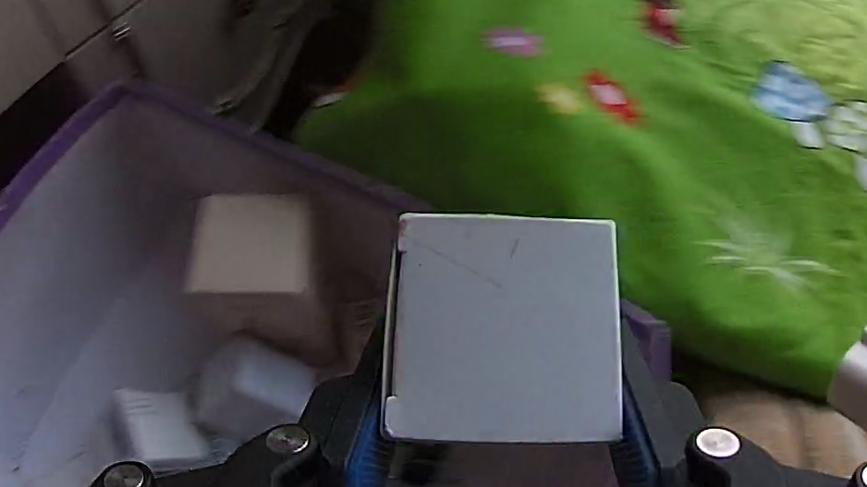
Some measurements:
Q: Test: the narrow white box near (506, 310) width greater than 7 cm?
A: No.
